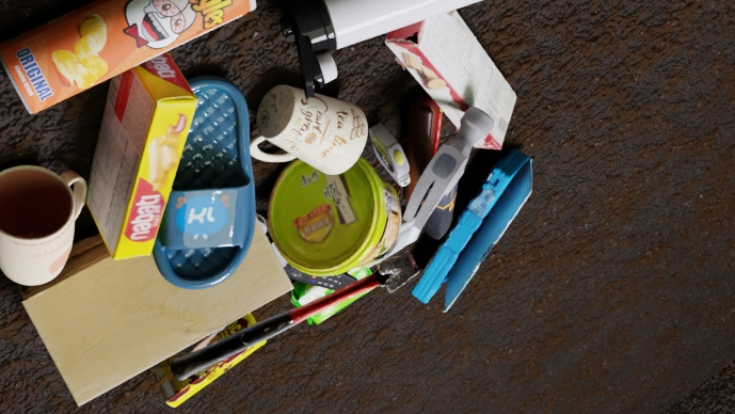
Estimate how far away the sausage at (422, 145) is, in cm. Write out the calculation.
Edge pixels: (412, 95), (412, 193)
True size ≈ 11.8 cm
Size in the image = 193 - 95 = 98 px
Focal length ≈ 980 px
Distance = focal length * true size / size in the image = 980 * 11.8 / 98 = 118.0 cm
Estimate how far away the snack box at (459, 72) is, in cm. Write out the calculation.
Edge pixels: (414, 25), (501, 148)
True size ≈ 16.8 cm
Size in the image = sqrt((501 - 414)^2 + (148 - 25)^2) = 151 px
Distance = focal length * true size / size in the image = 980 * 16.8 / 151 = 109.0 cm
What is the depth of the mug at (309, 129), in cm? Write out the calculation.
Edge pixels: (255, 119), (366, 141)
True size ≈ 12.1 cm
Size in the image = sqrt((366 - 255)^2 + (141 - 119)^2) = 113 px
Distance = focal length * true size / size in the image = 980 * 12.1 / 113 = 104.9 cm
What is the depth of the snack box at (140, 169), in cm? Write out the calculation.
Edge pixels: (167, 53), (110, 256)
True size ≈ 19.7 cm
Size in the image = sqrt((167 - 110)^2 + (256 - 53)^2) = 211 px
Distance = focal length * true size / size in the image = 980 * 19.7 / 211 = 91.5 cm
